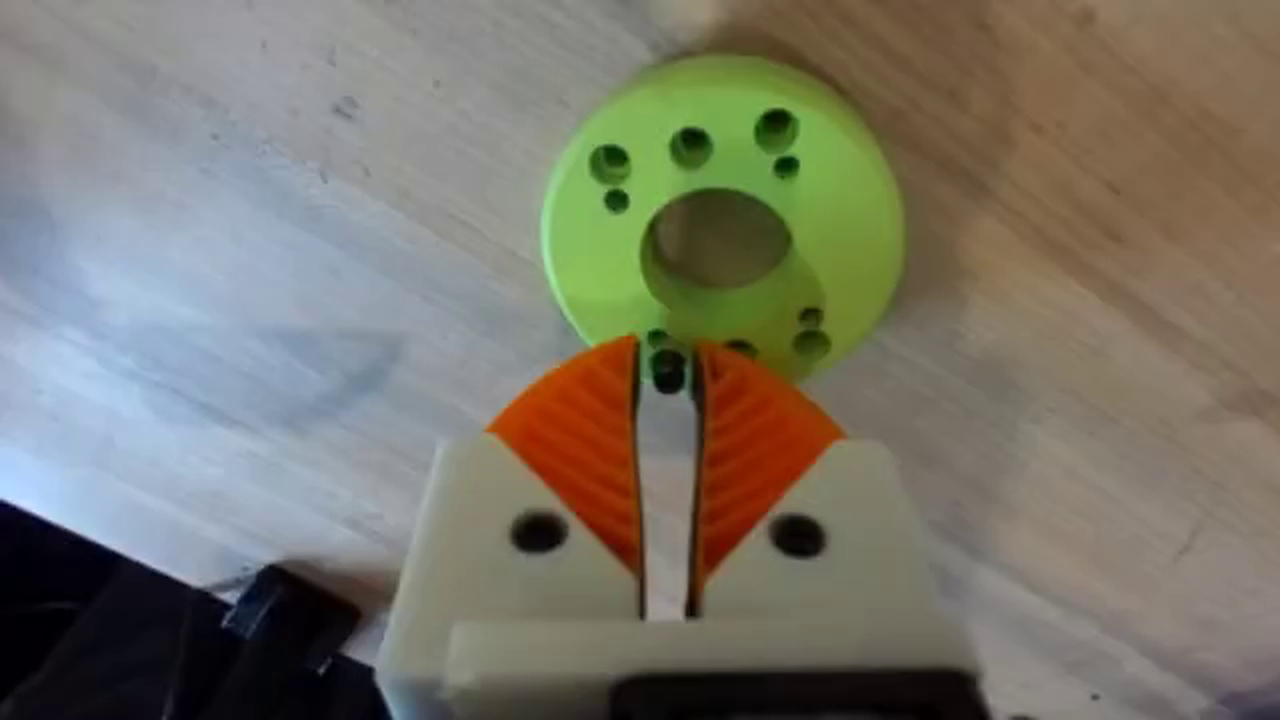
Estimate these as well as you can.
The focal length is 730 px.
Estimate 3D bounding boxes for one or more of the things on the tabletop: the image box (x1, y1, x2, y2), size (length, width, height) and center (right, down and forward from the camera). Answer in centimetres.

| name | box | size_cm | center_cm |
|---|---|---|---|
| green plastic disc | [542, 56, 904, 378] | [8.5, 6.5, 3.8] | [2.4, -3.5, 17.4] |

